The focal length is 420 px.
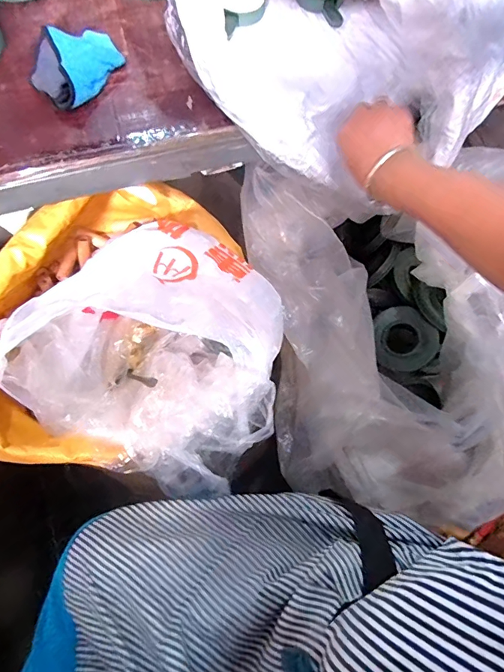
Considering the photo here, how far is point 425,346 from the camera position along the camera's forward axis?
0.81m

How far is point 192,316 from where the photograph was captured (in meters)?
0.57

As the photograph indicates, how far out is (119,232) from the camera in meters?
0.79

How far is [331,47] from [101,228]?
18.85 inches

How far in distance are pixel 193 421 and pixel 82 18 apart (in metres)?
0.60

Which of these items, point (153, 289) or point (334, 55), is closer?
point (153, 289)

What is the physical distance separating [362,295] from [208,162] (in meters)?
0.31

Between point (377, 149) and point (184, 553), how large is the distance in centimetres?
49.2

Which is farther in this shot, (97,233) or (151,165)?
(97,233)

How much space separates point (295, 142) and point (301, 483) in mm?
478

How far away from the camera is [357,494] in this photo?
58.5 centimetres

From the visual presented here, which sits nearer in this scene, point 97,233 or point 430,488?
point 430,488

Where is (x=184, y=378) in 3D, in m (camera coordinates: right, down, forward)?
(-0.092, 0.057, 0.572)

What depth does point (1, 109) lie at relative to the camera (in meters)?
0.55

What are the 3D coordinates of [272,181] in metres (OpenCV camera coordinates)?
(0.029, -0.220, 0.602)

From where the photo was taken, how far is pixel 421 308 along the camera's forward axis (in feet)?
2.69

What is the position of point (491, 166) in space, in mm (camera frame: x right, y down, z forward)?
(353, -249, 623)

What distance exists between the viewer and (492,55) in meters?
0.52

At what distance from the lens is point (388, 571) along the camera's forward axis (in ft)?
1.26

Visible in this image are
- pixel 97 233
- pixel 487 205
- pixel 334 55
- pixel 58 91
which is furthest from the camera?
pixel 97 233

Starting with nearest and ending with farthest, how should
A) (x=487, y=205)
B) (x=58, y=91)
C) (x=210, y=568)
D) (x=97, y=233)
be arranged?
(x=487, y=205)
(x=210, y=568)
(x=58, y=91)
(x=97, y=233)

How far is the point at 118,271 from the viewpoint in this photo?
549 millimetres

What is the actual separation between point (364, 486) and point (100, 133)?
0.62m
